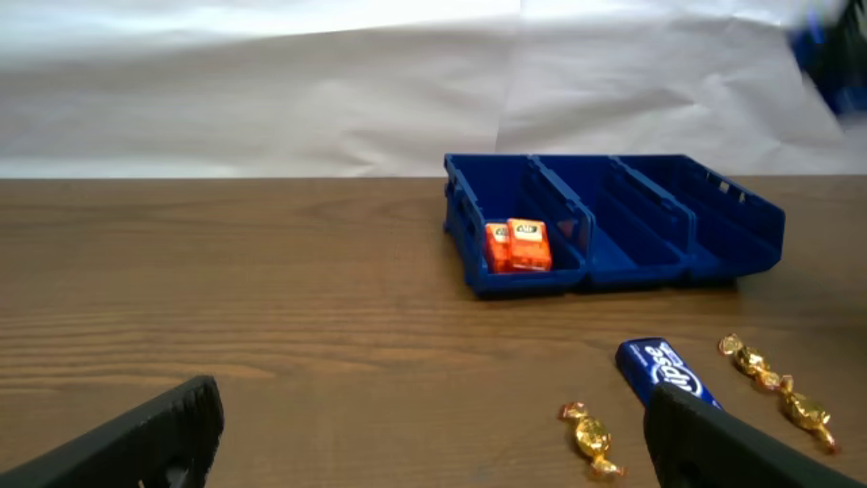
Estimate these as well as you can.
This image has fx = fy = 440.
Input: How wide should I open the fingers to get around the orange candy seen at (529, 235), in inches? Number only.
Output: 1.4
Input: Determine whether the gold-wrapped candy seen at (805, 411) or the orange candy seen at (529, 235) is closer to the camera.
Output: gold-wrapped candy
